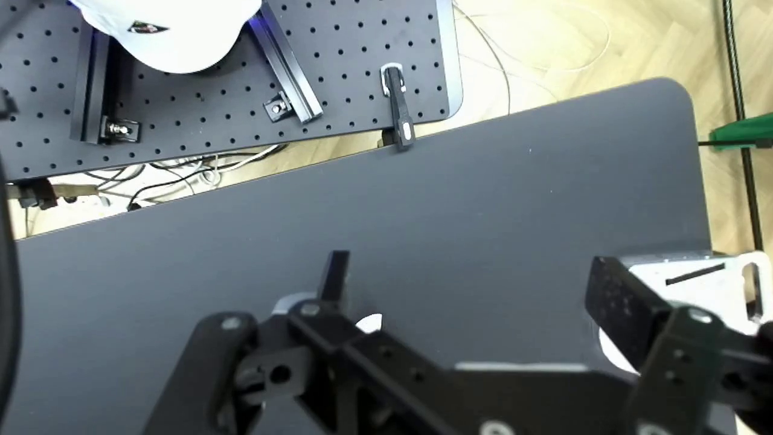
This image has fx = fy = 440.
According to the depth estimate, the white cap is 45 cm from the camera.
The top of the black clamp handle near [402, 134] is 2 cm above the work surface.
